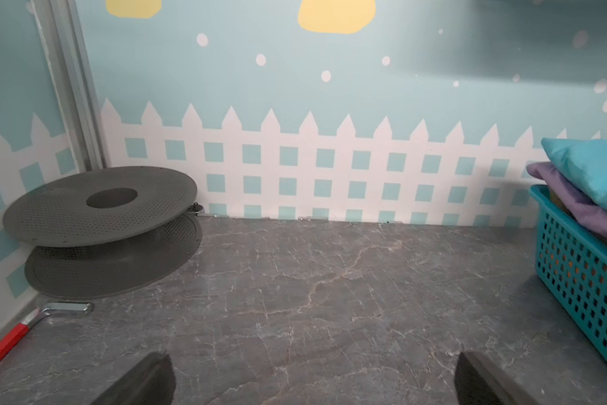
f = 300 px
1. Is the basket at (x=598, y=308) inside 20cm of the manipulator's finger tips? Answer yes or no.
no
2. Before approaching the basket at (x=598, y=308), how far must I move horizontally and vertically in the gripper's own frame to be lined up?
28.5cm right and 13.1cm down
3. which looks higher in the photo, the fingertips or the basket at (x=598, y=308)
the basket at (x=598, y=308)
